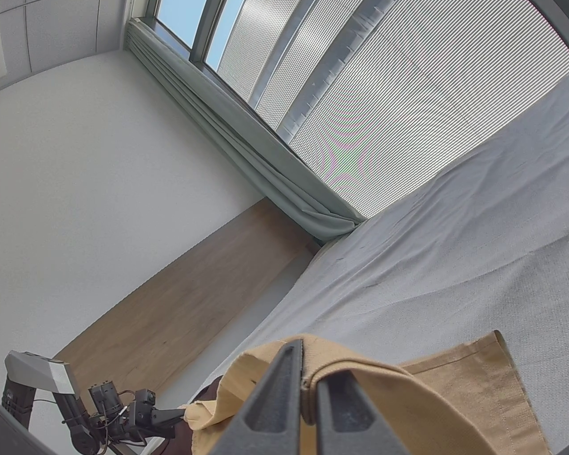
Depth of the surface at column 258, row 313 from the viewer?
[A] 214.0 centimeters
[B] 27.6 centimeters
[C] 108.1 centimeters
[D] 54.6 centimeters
C
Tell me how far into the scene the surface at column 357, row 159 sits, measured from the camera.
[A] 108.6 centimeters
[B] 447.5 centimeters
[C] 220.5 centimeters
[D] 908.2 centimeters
A
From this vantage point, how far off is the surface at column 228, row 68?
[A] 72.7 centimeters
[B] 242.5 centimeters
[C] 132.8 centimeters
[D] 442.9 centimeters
C
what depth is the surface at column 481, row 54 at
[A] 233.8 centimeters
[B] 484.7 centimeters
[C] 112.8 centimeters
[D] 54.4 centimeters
D
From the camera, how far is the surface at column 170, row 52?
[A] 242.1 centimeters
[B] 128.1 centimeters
B
